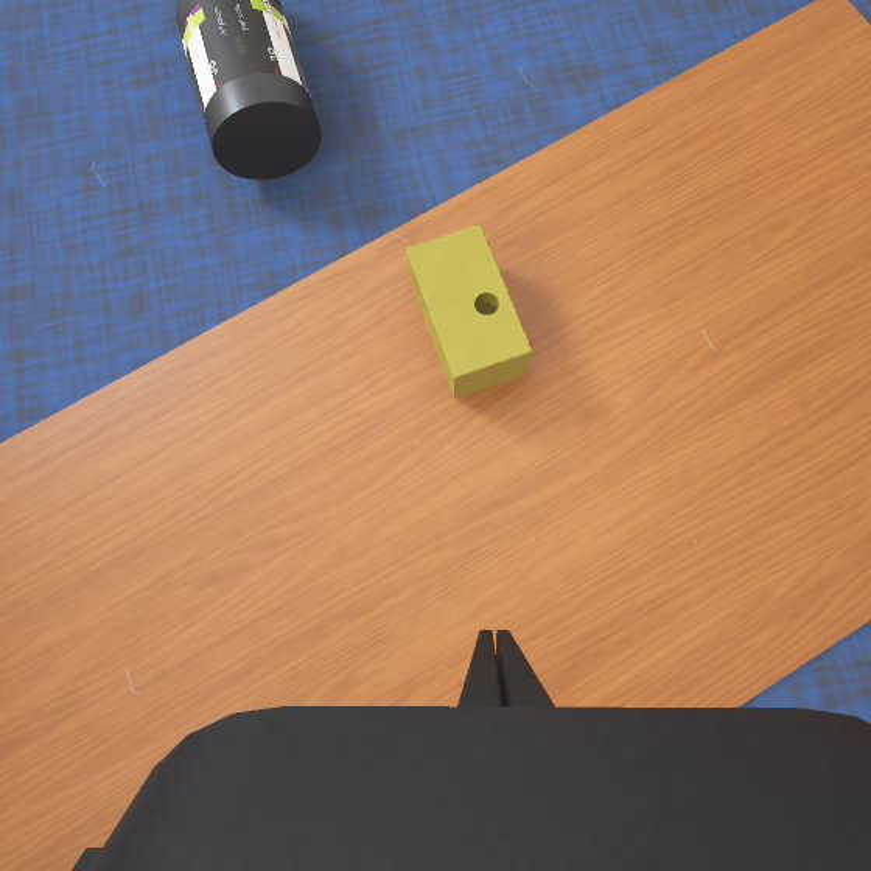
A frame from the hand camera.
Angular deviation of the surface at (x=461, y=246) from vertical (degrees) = 90
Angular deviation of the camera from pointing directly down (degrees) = 14
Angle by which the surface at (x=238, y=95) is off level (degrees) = 10
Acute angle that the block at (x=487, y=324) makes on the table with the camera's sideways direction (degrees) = 71
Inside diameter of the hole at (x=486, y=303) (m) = 0.01
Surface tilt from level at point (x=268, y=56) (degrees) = 30
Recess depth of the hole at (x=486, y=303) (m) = 0.01
